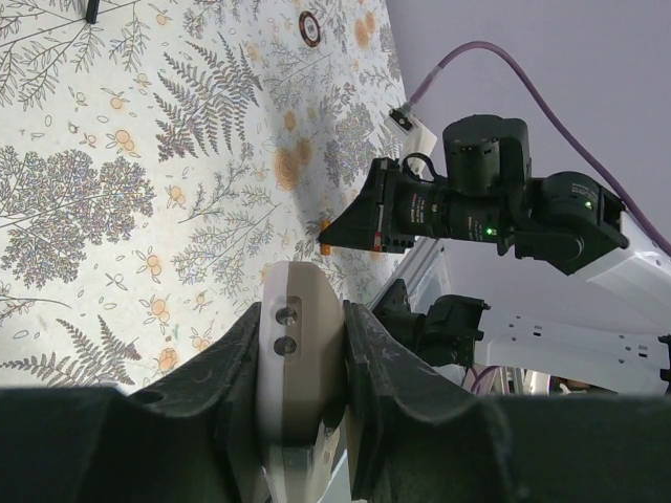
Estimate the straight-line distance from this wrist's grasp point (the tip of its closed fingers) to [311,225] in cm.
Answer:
38.6

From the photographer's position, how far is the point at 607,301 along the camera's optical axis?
0.815m

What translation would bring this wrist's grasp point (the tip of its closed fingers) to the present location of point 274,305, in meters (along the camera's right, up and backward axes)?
(-0.007, 0.007, 0.038)

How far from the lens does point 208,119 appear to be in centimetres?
40.0

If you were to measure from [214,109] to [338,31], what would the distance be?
0.269 metres

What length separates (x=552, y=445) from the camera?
3.2 centimetres

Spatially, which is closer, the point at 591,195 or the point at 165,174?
the point at 165,174

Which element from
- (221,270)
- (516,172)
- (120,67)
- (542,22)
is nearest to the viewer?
(120,67)

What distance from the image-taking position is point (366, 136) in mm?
650

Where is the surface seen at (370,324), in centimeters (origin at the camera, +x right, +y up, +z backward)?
(0.9, -1.9, -12.0)

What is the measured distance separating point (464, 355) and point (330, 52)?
0.417 m

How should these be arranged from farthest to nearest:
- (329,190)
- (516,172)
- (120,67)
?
(329,190) > (516,172) > (120,67)

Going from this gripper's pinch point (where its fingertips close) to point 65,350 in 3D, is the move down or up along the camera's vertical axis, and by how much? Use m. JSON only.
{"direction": "down", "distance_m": 0.045}

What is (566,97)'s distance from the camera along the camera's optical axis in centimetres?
68.5

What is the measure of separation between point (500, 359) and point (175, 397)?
541mm

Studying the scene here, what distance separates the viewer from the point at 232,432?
0.226ft

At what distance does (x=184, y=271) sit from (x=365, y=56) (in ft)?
1.460

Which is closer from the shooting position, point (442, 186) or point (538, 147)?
point (442, 186)

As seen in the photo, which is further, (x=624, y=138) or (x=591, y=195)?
(x=624, y=138)

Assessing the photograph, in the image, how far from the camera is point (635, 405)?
0.113ft

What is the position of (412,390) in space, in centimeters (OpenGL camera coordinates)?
(1.3, -2.4, -7.8)

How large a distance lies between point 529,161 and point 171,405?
39.4 centimetres

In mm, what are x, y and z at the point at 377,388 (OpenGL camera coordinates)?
(7, -23, -77)

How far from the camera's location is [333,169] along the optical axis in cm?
57.6

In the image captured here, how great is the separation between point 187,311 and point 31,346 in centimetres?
12.2

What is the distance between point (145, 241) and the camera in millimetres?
343

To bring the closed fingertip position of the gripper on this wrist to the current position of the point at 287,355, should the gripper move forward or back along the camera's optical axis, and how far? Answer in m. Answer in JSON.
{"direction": "back", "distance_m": 0.047}
